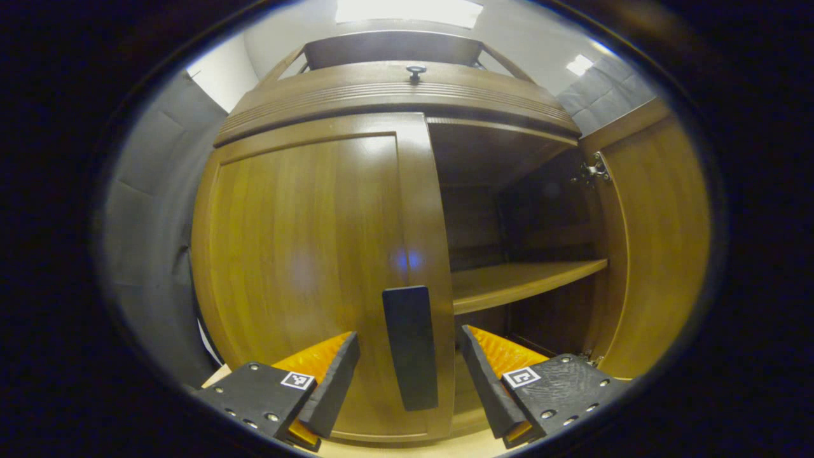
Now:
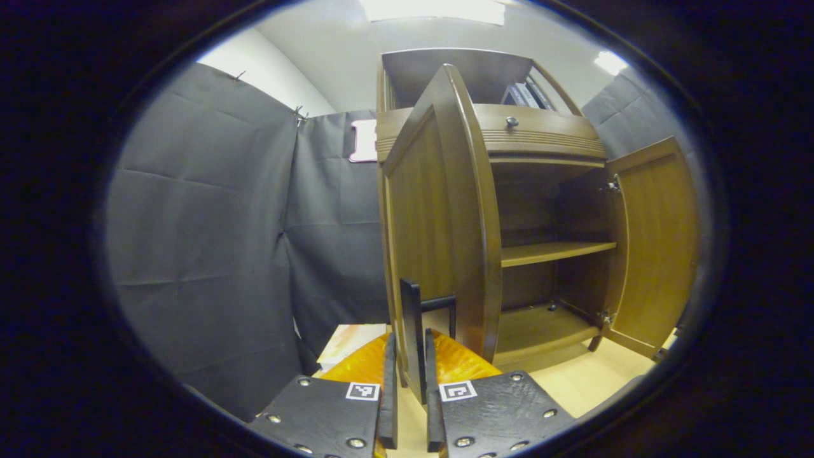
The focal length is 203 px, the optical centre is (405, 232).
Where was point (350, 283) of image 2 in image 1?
hidden
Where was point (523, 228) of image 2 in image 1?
[458, 247]
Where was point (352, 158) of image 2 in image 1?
hidden
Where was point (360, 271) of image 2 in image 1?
hidden
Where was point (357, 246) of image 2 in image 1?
hidden
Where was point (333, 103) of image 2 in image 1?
hidden
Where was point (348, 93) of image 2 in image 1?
hidden
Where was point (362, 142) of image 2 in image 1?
hidden
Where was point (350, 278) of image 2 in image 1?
hidden
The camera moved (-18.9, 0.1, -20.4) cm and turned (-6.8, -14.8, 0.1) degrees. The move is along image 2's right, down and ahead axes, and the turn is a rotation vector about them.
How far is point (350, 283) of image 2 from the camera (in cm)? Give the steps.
In image 1: hidden, so can't triangulate
Depth by eye ≈ 109.0 cm
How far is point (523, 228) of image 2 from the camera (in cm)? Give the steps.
In image 1: (458, 247)
Lens distortion: too large to triangulate
Depth by eye ≈ 71.7 cm
